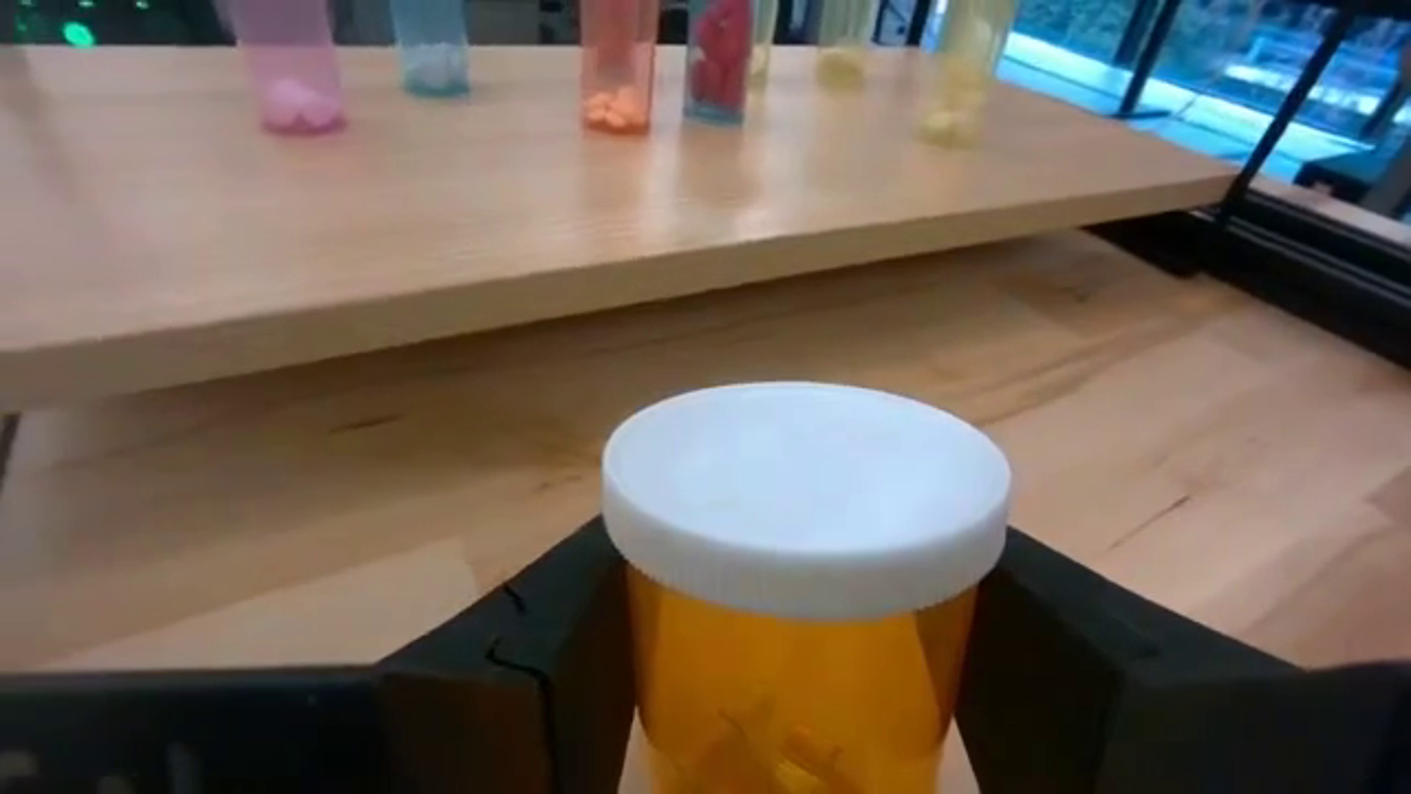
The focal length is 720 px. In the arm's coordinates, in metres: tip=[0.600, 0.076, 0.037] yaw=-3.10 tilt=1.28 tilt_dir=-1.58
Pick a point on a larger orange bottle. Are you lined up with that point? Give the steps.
Larger orange bottle: pixel (805, 497)
Spot straight below the gripper: (778, 529)
Error right in the image ≈ -0.005 m (measured parallel to the ground, though from here the point appears right of the landing spot)
Error up in the image ≈ -0.023 m (measured parallel to the ground, though from here the point appears above the landing spot)
Image right, in the arm's axes = (cos(yaw), sin(yaw)) = (cos(-3.10), sin(-3.10)) = (-0.999, -0.042)
Image up, in the arm's axes = (-sin(yaw), cos(yaw)) = (0.042, -0.999)
Move = error right × image right + error up × image up = -0.005 × (-0.999, -0.042) + (-0.023) × (0.042, -0.999) = (0.004, 0.023) m
Goal = tip + move = (0.600, 0.076) + (0.004, 0.023) = (0.604, 0.099) m
Length of the move = √(0.004² + 0.023²) = 0.023 m
Lined up (within 0.02 m)? 0.023 ≥ 0.02, so no
